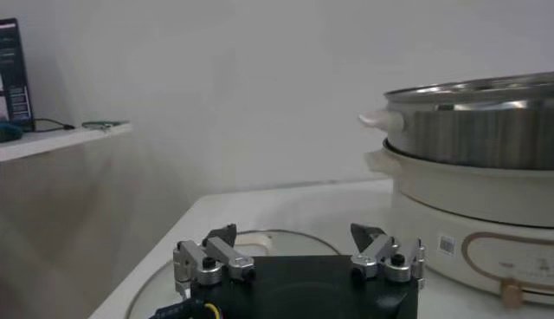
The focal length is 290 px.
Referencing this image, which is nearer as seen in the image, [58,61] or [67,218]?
[58,61]

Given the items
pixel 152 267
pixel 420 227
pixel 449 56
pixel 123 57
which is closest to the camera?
pixel 420 227

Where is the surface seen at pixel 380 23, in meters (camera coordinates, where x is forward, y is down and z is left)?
(0.624, -0.305, -0.222)

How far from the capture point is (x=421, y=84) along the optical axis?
64.7 centimetres

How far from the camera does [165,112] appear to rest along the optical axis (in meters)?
0.72

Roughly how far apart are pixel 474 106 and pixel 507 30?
511mm

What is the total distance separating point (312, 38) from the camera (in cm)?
64.6

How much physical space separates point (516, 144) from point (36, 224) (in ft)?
3.69

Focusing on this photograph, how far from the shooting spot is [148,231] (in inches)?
31.92

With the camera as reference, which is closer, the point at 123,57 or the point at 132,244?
the point at 123,57

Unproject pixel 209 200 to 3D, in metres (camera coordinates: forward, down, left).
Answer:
(0.704, 0.095, 0.175)

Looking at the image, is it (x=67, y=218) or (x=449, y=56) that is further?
(x=67, y=218)

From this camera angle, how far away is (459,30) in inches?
24.07

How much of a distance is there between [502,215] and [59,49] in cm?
94.5

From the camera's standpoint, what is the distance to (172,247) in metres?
0.50

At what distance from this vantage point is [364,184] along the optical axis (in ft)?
2.27

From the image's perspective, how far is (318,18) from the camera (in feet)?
2.08

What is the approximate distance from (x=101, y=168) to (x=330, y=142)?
62.2 cm

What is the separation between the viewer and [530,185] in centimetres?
25.1

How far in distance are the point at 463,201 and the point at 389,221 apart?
0.22 metres

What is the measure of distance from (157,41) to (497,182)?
0.72 metres

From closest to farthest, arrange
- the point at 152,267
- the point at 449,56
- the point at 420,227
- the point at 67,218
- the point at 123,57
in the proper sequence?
the point at 420,227 < the point at 152,267 < the point at 449,56 < the point at 123,57 < the point at 67,218

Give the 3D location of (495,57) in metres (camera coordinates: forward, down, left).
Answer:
(0.618, -0.229, -0.474)
